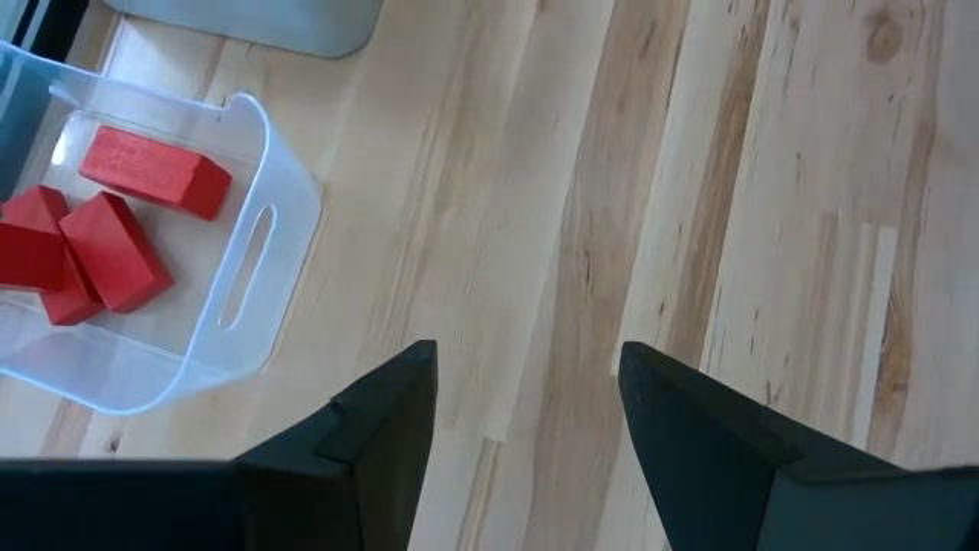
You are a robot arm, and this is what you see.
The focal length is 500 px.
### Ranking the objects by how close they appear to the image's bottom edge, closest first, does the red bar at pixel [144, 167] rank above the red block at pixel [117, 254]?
No

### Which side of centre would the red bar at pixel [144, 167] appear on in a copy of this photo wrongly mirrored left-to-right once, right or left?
Right

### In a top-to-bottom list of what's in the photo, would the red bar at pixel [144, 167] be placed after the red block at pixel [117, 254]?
No

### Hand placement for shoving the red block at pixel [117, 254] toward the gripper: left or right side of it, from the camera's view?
Left

